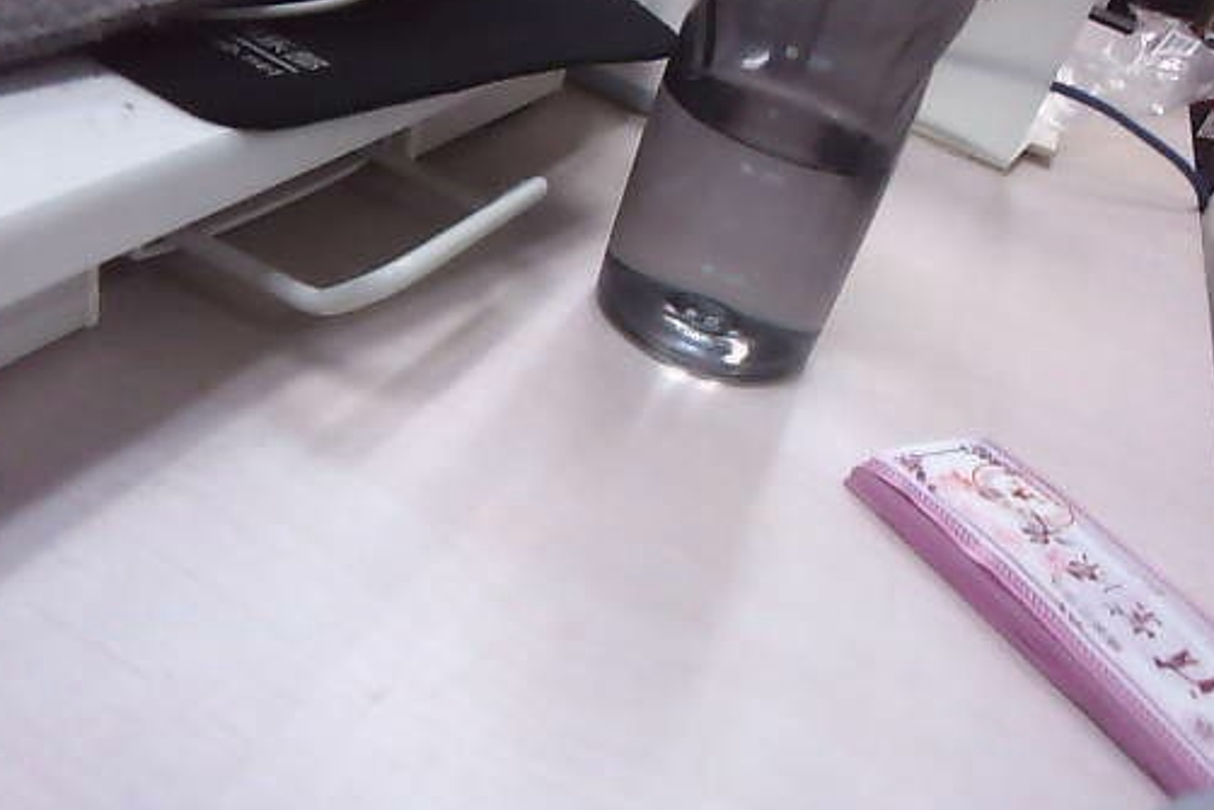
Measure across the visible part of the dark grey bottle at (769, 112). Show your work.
Actual size ~ 6.6 cm
Edge pixels: (663, 79), (899, 154)
Size in pixels = sqrt((899 - 663)**2 + (154 - 79)**2) = 248 px
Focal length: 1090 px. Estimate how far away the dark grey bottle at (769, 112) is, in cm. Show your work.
Distance from the camera = focal length * actual size / size in pixels = 1090 * 6.6 / 248 = 29.0 cm
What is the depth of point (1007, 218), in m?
0.505
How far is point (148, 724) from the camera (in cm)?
18.2
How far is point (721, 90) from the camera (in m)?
0.283
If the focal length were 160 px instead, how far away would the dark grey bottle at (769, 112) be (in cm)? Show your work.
Distance from the camera = focal length * actual size / size in pixels = 160 * 6.6 / 248 = 4.3 cm
